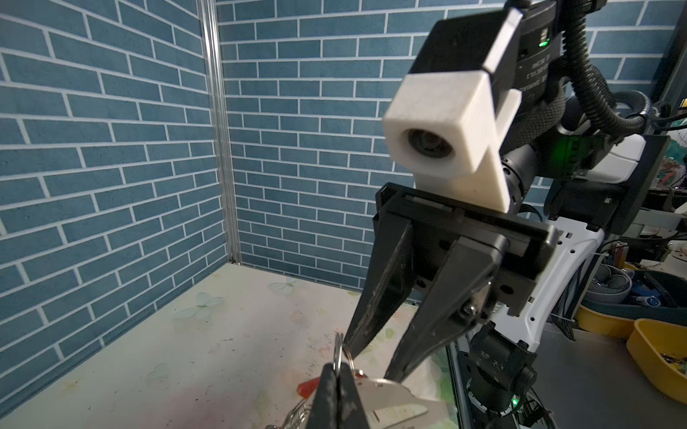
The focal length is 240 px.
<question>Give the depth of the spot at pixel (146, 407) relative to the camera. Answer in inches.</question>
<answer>16.1 in</answer>
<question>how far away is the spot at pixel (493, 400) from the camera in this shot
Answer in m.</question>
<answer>0.399 m</answer>
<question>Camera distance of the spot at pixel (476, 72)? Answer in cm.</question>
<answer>7.2 cm</answer>
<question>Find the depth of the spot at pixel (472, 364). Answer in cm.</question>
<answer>49.2 cm</answer>
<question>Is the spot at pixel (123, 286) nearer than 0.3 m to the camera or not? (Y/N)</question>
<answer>N</answer>
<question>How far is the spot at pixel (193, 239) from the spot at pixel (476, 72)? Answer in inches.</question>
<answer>32.2 in</answer>
